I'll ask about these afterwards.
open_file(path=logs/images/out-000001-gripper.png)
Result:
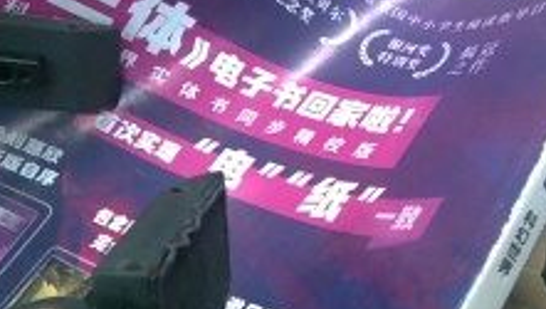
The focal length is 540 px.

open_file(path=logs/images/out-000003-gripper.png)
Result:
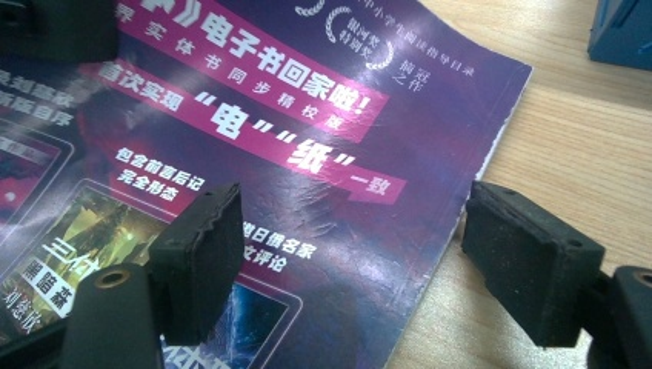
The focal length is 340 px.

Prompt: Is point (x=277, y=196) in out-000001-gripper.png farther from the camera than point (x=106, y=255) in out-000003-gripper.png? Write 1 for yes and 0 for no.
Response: 1

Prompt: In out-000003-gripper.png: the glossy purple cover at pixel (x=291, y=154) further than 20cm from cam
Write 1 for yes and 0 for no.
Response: 0

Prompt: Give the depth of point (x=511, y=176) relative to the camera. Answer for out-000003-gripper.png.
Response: 11.4cm

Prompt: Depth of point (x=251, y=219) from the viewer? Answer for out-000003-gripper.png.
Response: 10.8cm

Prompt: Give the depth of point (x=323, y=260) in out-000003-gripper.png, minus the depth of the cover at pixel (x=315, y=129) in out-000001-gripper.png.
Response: -4.9cm

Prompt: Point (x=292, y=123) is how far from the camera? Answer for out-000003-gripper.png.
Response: 12.5cm

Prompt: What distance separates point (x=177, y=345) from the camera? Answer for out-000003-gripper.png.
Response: 6.4cm

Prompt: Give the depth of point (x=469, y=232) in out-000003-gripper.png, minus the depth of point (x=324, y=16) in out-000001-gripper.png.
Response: -6.8cm

